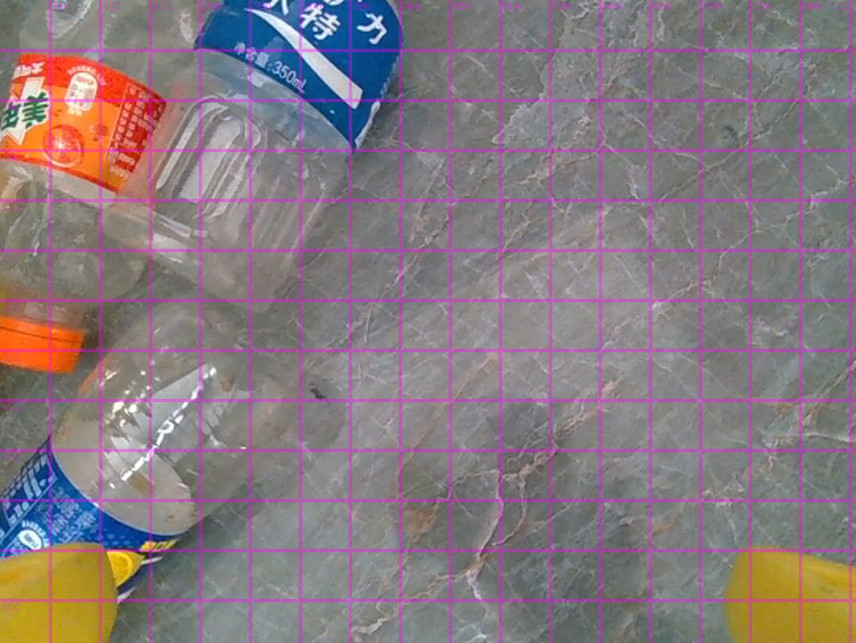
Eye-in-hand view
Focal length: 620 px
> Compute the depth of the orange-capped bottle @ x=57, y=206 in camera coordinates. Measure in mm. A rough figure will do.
218
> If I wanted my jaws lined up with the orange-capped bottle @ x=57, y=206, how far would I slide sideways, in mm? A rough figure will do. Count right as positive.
-129
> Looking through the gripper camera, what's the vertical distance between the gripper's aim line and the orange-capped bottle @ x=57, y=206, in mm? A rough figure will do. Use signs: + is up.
21
